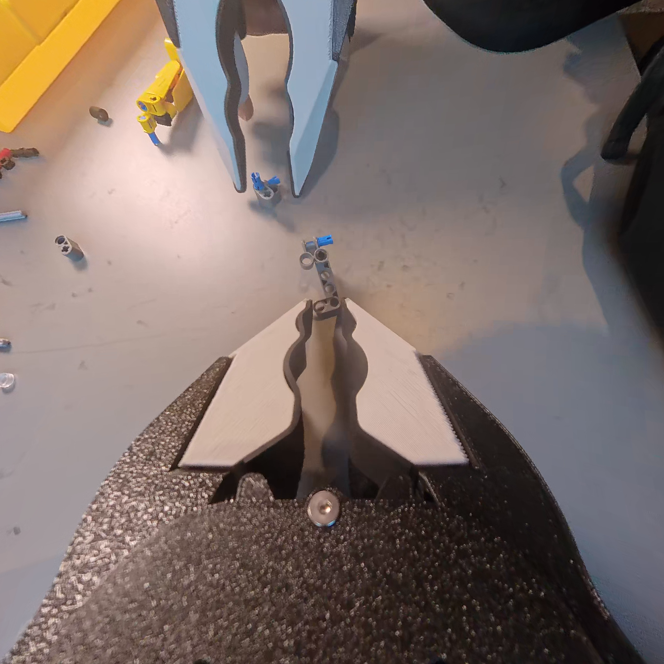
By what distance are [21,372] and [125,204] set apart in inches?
4.61

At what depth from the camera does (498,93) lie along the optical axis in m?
0.19

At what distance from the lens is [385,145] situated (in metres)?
0.19

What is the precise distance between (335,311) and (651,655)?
195 mm

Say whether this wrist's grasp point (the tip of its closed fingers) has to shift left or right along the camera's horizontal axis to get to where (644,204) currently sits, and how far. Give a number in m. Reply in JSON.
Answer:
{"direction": "right", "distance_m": 0.159}

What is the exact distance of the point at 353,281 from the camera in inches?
6.42

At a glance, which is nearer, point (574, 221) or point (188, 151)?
point (574, 221)

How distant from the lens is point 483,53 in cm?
20.4

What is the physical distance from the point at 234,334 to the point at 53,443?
0.353 ft

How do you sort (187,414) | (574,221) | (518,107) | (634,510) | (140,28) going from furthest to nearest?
1. (140,28)
2. (518,107)
3. (574,221)
4. (634,510)
5. (187,414)

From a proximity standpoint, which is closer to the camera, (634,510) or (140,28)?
(634,510)

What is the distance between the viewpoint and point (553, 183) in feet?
0.57

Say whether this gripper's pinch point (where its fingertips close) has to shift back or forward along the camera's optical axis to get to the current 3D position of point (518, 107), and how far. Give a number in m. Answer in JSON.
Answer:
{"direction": "forward", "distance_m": 0.037}

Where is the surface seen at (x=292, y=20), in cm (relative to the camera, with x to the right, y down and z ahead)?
(-1.8, -14.0, 12.5)

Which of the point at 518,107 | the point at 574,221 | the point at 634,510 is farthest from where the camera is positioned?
the point at 518,107

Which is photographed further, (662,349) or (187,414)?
(662,349)

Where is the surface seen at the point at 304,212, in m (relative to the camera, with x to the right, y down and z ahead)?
(-0.018, -0.076, 0.176)

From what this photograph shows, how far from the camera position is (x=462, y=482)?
0.06m

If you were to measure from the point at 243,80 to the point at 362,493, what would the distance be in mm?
246

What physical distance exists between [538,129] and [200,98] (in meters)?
0.21

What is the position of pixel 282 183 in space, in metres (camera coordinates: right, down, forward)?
(-0.033, -0.097, 0.183)

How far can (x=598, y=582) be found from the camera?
0.12 meters

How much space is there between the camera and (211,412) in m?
0.07

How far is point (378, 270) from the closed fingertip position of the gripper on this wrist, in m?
0.04

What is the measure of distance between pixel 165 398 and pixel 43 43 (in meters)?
0.27

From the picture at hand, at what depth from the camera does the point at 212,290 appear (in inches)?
6.51

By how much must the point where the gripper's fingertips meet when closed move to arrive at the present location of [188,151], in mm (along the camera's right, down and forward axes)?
(-100, -110, 40)
